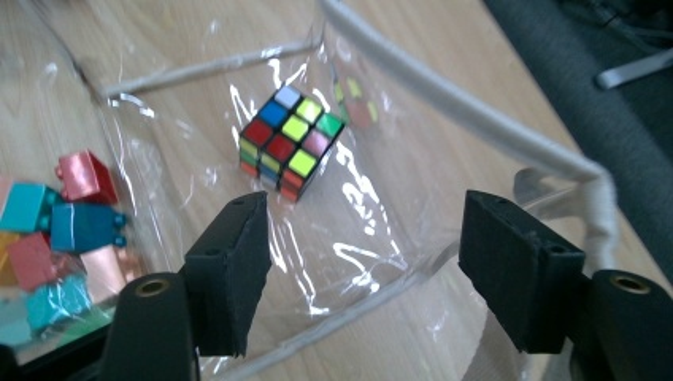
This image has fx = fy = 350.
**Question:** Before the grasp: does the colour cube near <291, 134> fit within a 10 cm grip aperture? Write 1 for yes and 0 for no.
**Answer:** 1

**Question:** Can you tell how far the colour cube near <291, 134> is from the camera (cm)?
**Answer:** 24.0

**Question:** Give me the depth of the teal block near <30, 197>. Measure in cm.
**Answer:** 21.6

